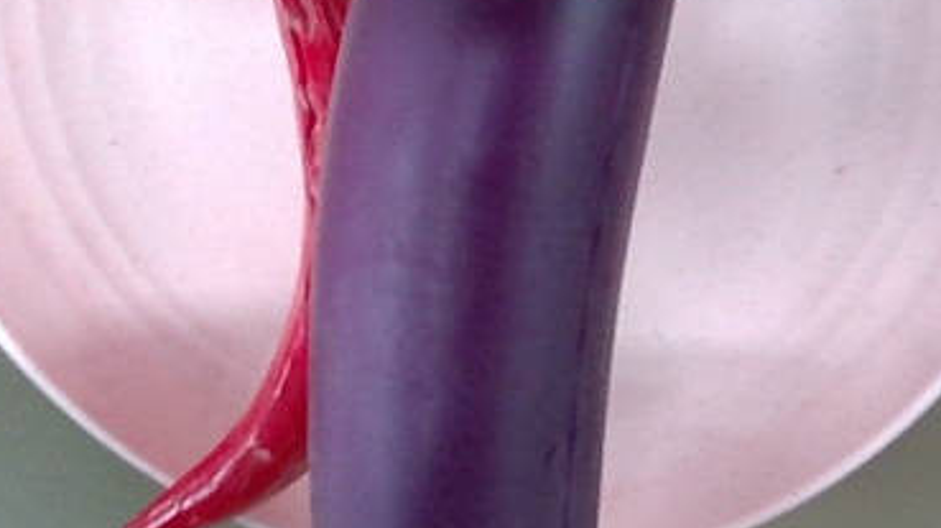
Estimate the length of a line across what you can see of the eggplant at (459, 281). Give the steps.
Actual size ≈ 3.1 cm
Edges: (319, 262), (615, 304)
Size in the image = sqrt((615 - 319)^2 + (304 - 262)^2) = 299 px
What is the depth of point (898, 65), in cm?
16.5
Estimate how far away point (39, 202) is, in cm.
18.2
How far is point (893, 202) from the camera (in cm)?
17.5
